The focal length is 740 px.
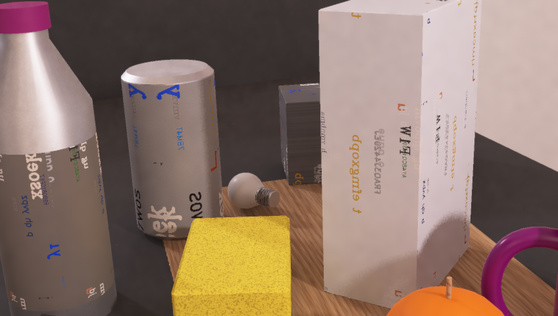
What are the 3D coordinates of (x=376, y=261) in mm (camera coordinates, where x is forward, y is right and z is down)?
(434, 57, 60)

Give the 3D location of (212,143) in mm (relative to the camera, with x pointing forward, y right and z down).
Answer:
(532, -48, -10)

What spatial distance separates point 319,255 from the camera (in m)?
0.509

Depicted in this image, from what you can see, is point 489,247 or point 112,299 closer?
point 112,299

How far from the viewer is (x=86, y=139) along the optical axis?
41.4 centimetres

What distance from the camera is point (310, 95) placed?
0.630 meters

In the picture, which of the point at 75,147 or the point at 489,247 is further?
the point at 489,247

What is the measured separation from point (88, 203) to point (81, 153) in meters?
0.030

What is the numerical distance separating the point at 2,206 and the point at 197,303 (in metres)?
0.120

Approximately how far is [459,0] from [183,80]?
190 millimetres

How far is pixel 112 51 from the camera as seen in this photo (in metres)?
0.933

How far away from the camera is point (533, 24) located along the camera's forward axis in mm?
2576

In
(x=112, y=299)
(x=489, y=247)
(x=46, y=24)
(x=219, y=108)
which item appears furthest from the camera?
(x=219, y=108)

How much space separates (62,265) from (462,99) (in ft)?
0.838

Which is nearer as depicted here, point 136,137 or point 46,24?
point 46,24

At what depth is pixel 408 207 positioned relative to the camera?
16.20 inches

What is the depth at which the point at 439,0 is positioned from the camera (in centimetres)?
41.9

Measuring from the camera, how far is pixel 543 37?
8.469ft

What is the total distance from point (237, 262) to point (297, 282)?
5.9 cm

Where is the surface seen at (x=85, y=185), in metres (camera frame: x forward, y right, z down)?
(0.417, -0.109, 0.016)

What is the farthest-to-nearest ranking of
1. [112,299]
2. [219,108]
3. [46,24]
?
1. [219,108]
2. [112,299]
3. [46,24]

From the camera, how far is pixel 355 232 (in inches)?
17.14

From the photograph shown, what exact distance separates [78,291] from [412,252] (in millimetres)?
194
